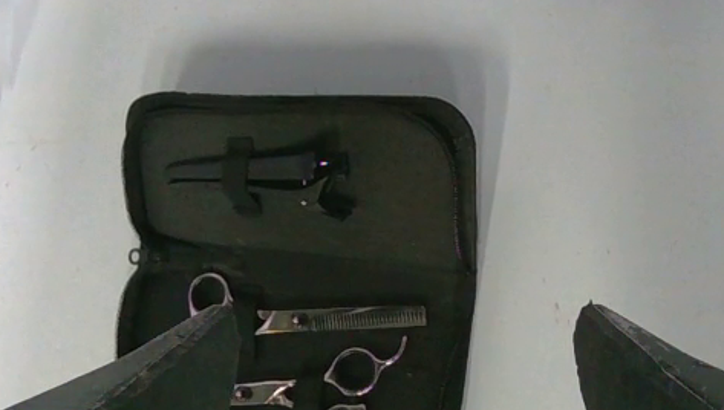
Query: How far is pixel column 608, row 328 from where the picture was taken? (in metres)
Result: 0.121 metres
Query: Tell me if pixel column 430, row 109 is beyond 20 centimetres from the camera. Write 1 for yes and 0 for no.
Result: 1
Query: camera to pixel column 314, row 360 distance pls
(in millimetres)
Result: 352 millimetres
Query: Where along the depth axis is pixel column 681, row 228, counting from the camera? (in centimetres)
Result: 29.5 centimetres
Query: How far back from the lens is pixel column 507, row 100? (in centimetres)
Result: 34.3 centimetres
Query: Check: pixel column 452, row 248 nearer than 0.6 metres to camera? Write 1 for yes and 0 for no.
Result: 1
